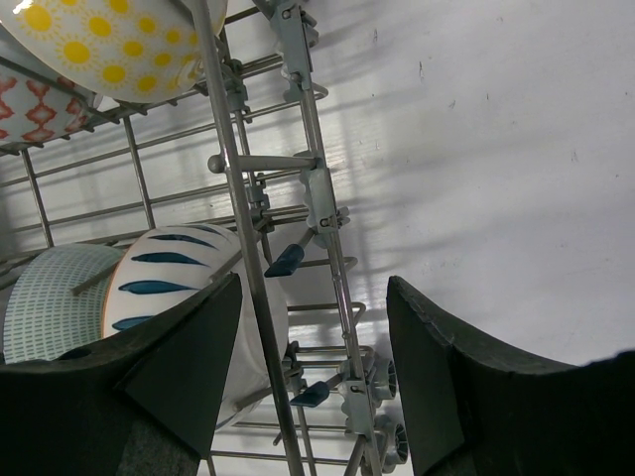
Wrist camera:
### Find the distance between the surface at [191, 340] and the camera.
9.7 centimetres.

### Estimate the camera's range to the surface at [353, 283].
27.1 centimetres.

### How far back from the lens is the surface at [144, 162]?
31.1 centimetres.

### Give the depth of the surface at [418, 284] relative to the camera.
25.7 centimetres.

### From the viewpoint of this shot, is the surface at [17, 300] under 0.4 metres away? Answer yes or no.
Yes.

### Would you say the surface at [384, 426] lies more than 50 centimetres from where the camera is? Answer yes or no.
No.

